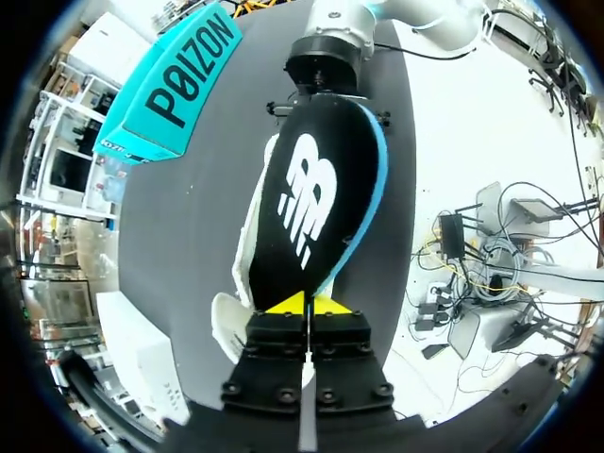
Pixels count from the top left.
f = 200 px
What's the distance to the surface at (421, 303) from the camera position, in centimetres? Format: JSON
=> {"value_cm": 73.5}
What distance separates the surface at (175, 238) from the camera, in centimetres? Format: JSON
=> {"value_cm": 30.8}
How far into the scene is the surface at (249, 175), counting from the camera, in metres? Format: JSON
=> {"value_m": 0.277}
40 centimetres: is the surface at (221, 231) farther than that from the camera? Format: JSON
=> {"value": false}
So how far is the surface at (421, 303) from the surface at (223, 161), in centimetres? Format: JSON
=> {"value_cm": 91.6}
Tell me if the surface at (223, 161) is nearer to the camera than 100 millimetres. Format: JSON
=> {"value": false}
